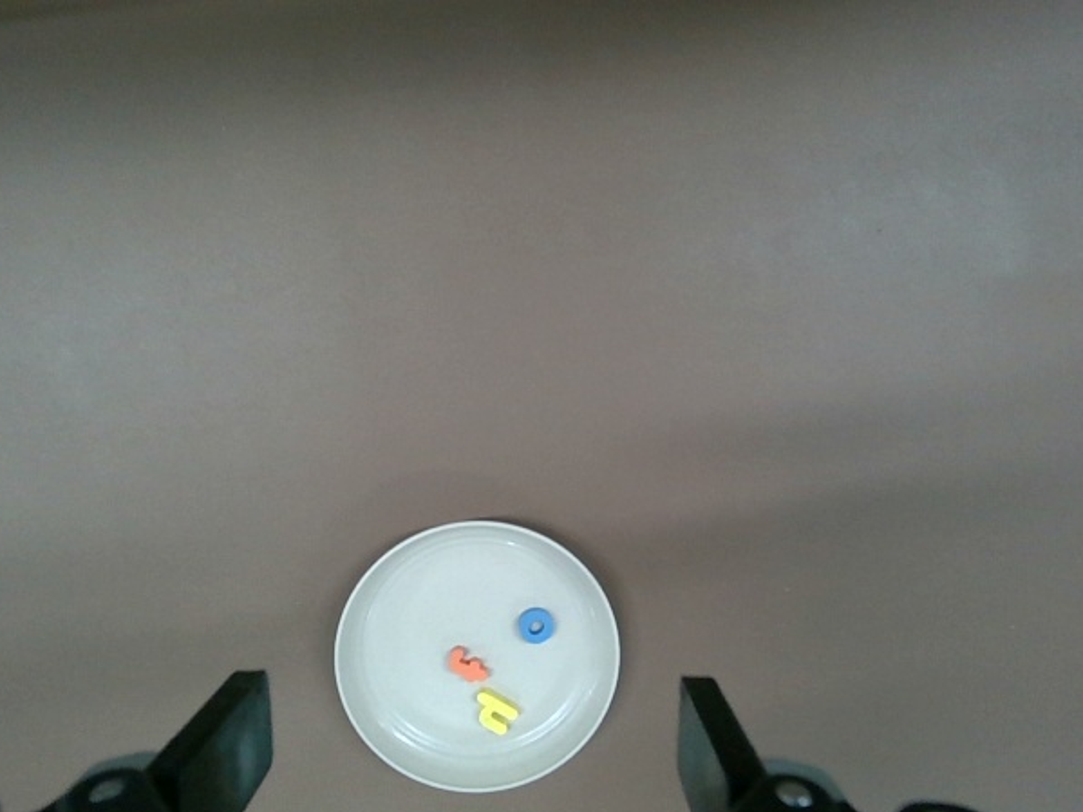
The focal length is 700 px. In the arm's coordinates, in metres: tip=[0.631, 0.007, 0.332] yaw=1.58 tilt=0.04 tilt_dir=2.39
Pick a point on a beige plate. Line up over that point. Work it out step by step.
Beige plate: at (398, 626)
Where the gripper would land: (493, 481)
Error right in the picture: about -0.070 m
Error up in the picture: about -0.103 m
Picture right, in the arm's axes = (cos(yaw), sin(yaw)) = (cos(1.58), sin(1.58)) = (-0.009, 1.000)
Picture up, in the arm's axes = (-sin(yaw), cos(yaw)) = (-1.000, -0.009)
Move = error right * picture right + error up * picture up = -0.070 * (-0.009, 1.000) + (-0.103) * (-1.000, -0.009) = (0.104, -0.069) m
Goal = tip + move = (0.631, 0.007) + (0.104, -0.069) = (0.735, -0.062) m
Length of the move = sqrt(0.104^2 + (-0.069)^2) = 0.125 m
Lined up before moving (within 0.02 m)? 0.125 >= 0.02, so no
